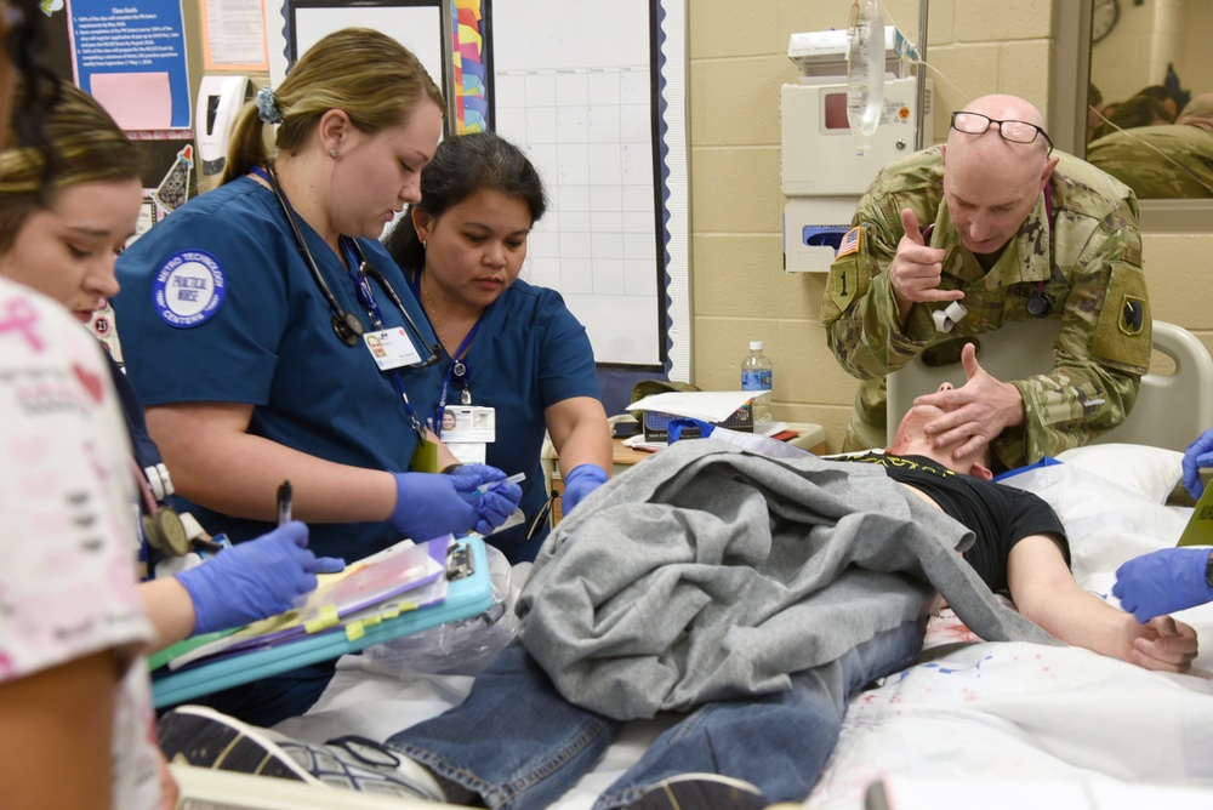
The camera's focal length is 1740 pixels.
Do you know how wide the blue nitrile glove at 255,579 is? Answer: Best guess: 8 cm.
Next: the sneaker shoe at 291,754 or the wall-mounted dispenser at 217,118, which is closer to the camera? Answer: Going with the sneaker shoe.
how big is the sneaker shoe at 291,754 lengthwise Answer: 29 cm end to end.
